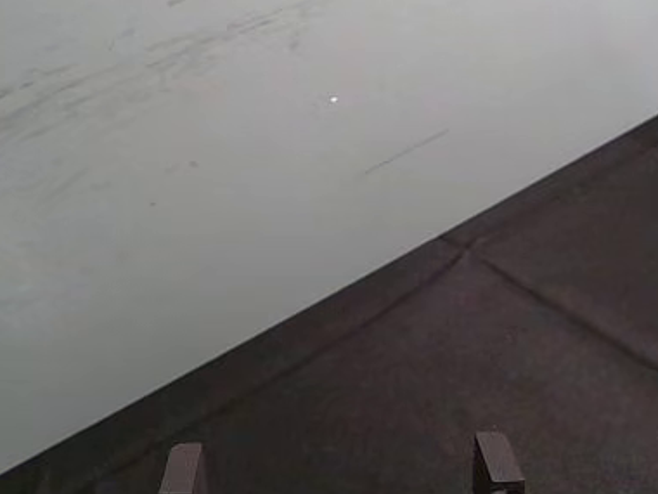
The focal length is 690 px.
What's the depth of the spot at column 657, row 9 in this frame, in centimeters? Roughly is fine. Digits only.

77

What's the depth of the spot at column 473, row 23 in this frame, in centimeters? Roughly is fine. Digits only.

70

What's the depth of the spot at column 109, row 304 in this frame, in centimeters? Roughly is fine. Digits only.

69

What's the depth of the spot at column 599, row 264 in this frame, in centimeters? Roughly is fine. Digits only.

47

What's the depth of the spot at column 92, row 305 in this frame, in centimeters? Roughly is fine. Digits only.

68

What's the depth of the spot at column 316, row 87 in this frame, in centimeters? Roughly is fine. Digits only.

67

